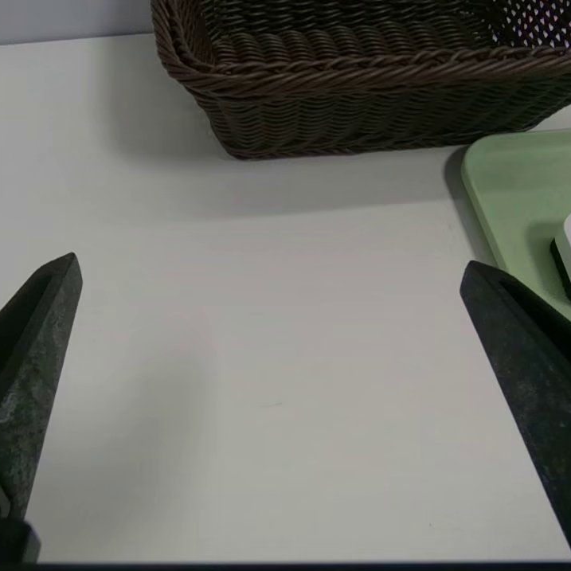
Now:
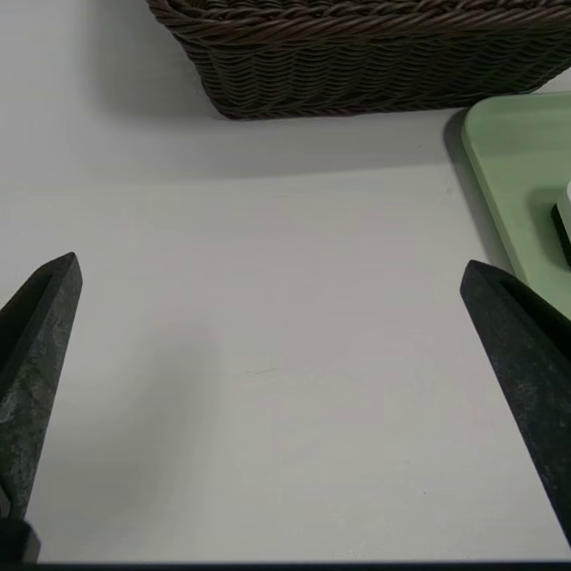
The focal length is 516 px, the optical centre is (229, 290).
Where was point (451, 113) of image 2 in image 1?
[451, 150]
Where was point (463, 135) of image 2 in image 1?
[462, 173]
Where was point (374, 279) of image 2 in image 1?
[378, 314]
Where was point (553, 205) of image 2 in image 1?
[551, 240]
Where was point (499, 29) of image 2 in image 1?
[492, 78]
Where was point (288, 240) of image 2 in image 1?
[295, 276]
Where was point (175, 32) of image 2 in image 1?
[186, 85]
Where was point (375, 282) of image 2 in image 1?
[379, 316]
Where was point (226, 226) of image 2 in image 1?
[235, 263]
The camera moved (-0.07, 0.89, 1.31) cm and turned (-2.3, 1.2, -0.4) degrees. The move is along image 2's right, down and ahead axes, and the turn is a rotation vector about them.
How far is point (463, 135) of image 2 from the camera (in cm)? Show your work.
Match in image 1: (462, 173)
Lens distortion: small
Without the rotation = (462, 173) rotated by (2.3, -1.2, 0.4) degrees = (452, 154)
Parallax in y = 154 - 135 = 19 px
Pixels from centre = 154 - 290 = -136 px
Depth = (focal length · move down - pixels from centre · move ahead) / parallax = (516 · 0.89 - (-136) · 1.31) / 19 = (459.24 - (-178.16)) / 19 = 637.4 / 19 = 33.5 cm
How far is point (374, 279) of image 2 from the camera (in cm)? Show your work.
Match in image 1: (378, 314)
Lens distortion: small
Without the rotation = (378, 314) rotated by (2.3, -1.2, 0.4) degrees = (366, 294)
Parallax in y = 294 - 279 = 15 px
Pixels from centre = 294 - 290 = 4 px
Depth = (focal length · move down - pixels from centre · move ahead) / parallax = (516 · 0.89 - 4 · 1.31) / 15 = (459.24 - 5.24) / 15 = 454 / 15 = 30.3 cm
